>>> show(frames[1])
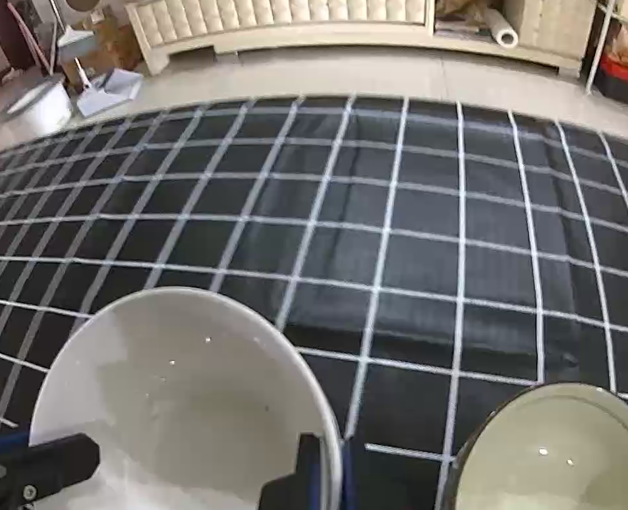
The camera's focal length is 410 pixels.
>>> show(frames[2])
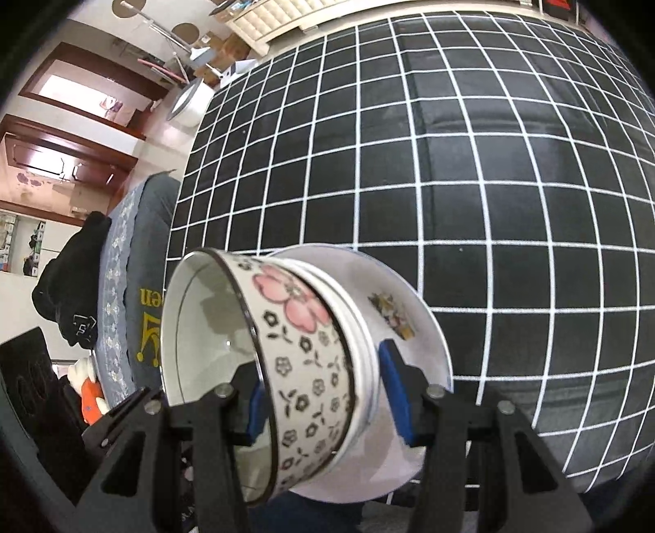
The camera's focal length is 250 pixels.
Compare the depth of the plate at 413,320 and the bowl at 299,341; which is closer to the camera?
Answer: bowl
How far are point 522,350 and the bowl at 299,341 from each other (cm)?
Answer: 14.9
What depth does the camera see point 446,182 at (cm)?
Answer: 16.3
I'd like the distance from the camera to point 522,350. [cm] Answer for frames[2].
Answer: 12.6
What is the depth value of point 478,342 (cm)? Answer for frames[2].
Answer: 14.2
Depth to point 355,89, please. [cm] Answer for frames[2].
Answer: 21.0
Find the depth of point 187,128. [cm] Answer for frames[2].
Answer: 133.7
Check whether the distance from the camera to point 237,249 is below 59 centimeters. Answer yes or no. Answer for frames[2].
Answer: yes
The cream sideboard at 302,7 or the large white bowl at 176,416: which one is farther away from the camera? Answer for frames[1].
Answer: cream sideboard
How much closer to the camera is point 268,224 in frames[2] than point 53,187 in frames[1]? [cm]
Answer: 13.6
